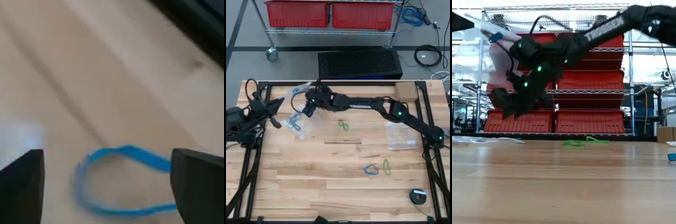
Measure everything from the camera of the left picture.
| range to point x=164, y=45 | 9.2 inches |
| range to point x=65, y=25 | 9.0 inches |
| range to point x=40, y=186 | 3.6 inches |
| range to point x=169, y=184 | 7.3 inches |
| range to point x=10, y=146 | 7.0 inches |
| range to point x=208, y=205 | 3.4 inches |
